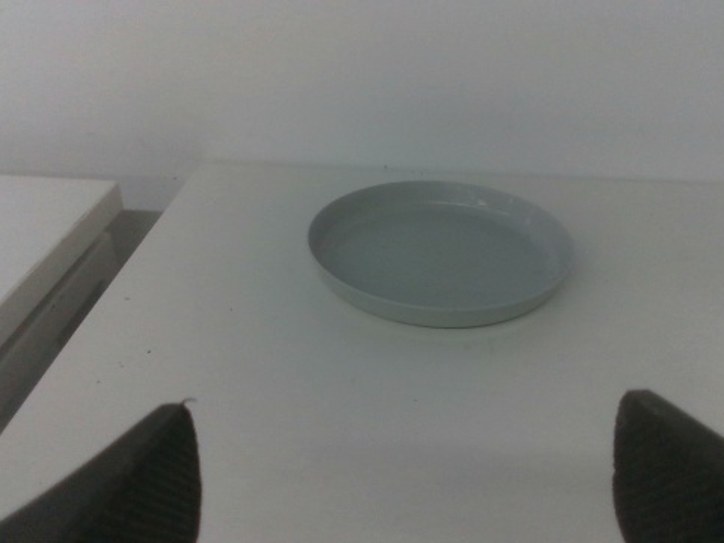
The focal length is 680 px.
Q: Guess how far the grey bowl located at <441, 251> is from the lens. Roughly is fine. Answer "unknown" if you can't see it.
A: I'd estimate 48 cm.
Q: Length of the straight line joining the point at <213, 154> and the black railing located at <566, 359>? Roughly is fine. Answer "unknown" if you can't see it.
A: unknown
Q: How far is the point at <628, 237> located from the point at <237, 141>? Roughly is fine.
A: Somewhere around 34 cm.
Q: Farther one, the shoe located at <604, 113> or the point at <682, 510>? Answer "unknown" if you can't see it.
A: unknown
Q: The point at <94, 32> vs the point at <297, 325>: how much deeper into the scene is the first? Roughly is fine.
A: Around 17 cm deeper.
